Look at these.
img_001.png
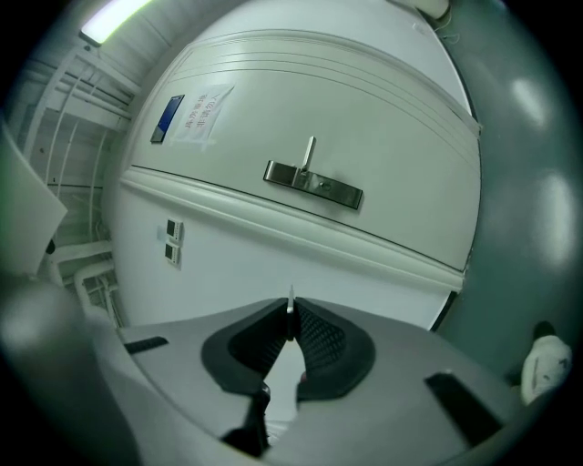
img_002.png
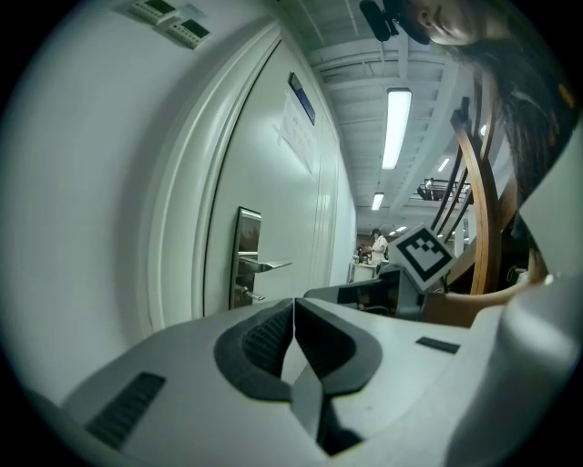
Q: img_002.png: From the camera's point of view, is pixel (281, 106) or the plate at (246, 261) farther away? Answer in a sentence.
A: Between the plate at (246, 261) and pixel (281, 106), the more distant from the lens is pixel (281, 106).
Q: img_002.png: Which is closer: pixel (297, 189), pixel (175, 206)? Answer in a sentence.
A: Of pixel (297, 189) and pixel (175, 206), nearest the camera position is pixel (175, 206).
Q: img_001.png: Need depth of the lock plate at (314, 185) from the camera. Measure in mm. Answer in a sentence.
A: From where the picture was taken, the lock plate at (314, 185) is about 424 millimetres away.
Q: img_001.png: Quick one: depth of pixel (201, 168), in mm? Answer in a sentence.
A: The image puts pixel (201, 168) at a depth of 447 millimetres.
